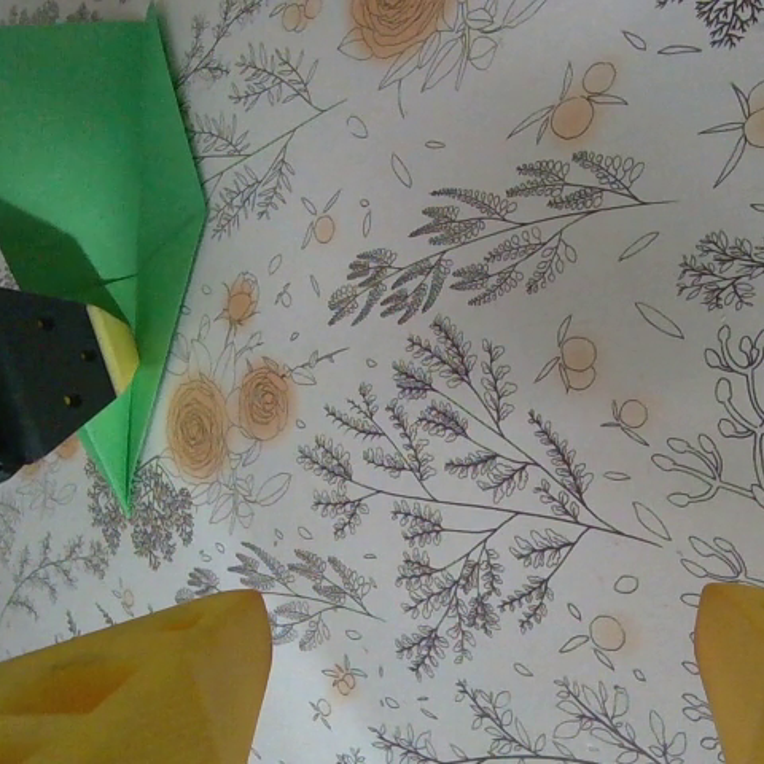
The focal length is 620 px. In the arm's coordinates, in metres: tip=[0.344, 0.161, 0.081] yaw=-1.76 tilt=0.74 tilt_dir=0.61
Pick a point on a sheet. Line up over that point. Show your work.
Sheet: pixel (583, 306)
Spot straight below the gripper: (635, 539)
Offset right in the image ≈ -0.010 m
Offset up in the image ≈ 0.057 m
Image right, in the arm's axes = (cos(yaw), sin(yaw)) = (cos(-1.76), sin(-1.76)) = (-0.188, -0.982)
Image up, in the arm's axes = (-sin(yaw), cos(yaw)) = (0.982, -0.188)
Move = offset right · image right + offset up · image up = -0.010 · (-0.188, -0.982) + 0.057 · (0.982, -0.188) = (0.058, -0.001) m
Target = tip + move = (0.344, 0.161) + (0.058, -0.001) = (0.402, 0.160) m
Distance to move = √(0.058² + (-0.001)²) = 0.058 m
Lined up to begin with (within 0.02 m)? 0.058 ≥ 0.02, so no
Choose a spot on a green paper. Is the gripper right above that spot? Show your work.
Green paper: pixel (77, 155)
Spot straight below the gripper: (635, 539)
Offset right in the image ≈ -0.218 m
Offset up in the image ≈ 0.140 m
Image right, in the arm's axes = (cos(yaw), sin(yaw)) = (cos(-1.76), sin(-1.76)) = (-0.188, -0.982)
Image up, in the arm's axes = (-sin(yaw), cos(yaw)) = (0.982, -0.188)
Move = offset right · image right + offset up · image up = -0.218 · (-0.188, -0.982) + 0.140 · (0.982, -0.188) = (0.178, 0.188) m
Target = tip + move = (0.344, 0.161) + (0.178, 0.188) = (0.522, 0.349) m
Distance to move = √(0.178² + 0.188²) = 0.259 m
Lined up (within 0.02 m)? 0.259 ≥ 0.02, so no
